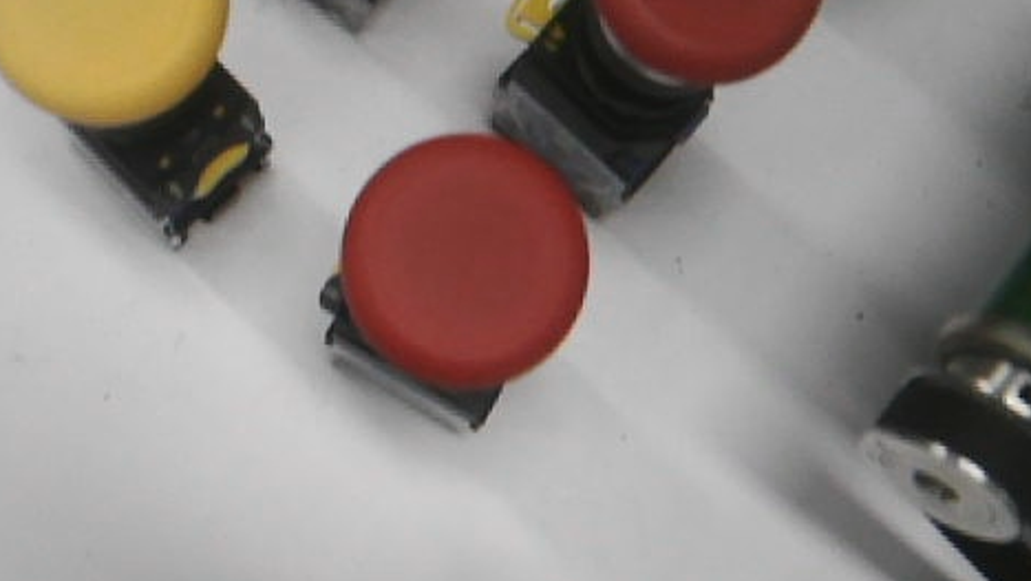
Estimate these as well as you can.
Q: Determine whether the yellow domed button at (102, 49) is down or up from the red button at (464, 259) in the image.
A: Up.
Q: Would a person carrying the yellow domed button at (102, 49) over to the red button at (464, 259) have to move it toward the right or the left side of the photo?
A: Right.
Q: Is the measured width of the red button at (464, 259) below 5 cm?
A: Yes.
